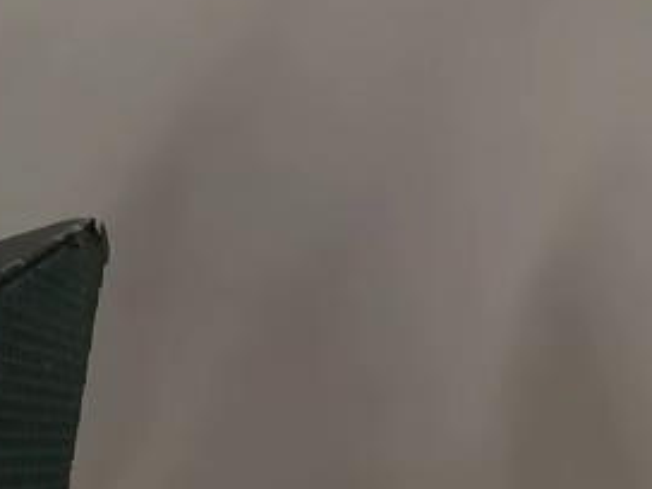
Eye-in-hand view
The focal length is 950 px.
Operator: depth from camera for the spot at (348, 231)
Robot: 15.5 centimetres
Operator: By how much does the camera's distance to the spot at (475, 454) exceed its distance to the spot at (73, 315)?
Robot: 3.6 centimetres
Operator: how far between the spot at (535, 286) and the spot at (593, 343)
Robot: 1.3 centimetres
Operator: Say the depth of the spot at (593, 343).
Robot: 14.4 centimetres
